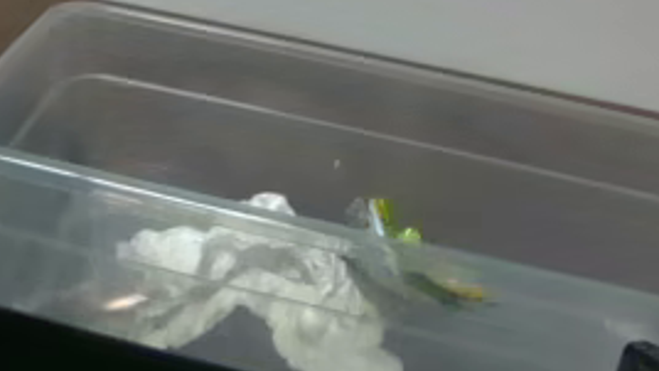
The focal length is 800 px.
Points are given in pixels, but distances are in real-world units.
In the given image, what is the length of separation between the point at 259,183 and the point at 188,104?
0.164 ft

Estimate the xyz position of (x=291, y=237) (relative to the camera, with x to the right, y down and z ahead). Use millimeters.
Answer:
(-12, 16, 248)

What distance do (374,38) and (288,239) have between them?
38.5 centimetres

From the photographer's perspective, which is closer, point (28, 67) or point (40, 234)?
point (40, 234)

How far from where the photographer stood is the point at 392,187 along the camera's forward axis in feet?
1.228

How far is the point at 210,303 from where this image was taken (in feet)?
0.875

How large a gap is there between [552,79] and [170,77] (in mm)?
360

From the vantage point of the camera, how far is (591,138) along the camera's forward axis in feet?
1.189

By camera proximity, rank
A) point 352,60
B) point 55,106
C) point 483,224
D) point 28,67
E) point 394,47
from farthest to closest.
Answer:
1. point 394,47
2. point 483,224
3. point 352,60
4. point 55,106
5. point 28,67

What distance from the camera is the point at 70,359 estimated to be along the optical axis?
0.265m

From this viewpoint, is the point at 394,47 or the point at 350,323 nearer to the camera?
the point at 350,323

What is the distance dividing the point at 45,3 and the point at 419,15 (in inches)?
10.99

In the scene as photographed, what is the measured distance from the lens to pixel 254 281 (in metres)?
0.260

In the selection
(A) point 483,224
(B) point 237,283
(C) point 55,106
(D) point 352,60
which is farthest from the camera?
(A) point 483,224

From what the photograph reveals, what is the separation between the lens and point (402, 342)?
0.270 meters

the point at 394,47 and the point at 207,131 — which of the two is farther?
the point at 394,47

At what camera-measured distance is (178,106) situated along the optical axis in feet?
1.159

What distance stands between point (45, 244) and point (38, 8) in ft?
1.192

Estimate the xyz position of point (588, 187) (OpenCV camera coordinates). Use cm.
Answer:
(11.1, 0.0, 37.3)

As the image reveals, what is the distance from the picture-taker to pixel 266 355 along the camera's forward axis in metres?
0.276

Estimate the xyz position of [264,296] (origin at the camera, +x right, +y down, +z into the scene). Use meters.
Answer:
(-0.022, 0.036, 0.263)

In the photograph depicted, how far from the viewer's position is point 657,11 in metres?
0.589

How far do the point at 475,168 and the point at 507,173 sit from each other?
1.4 centimetres
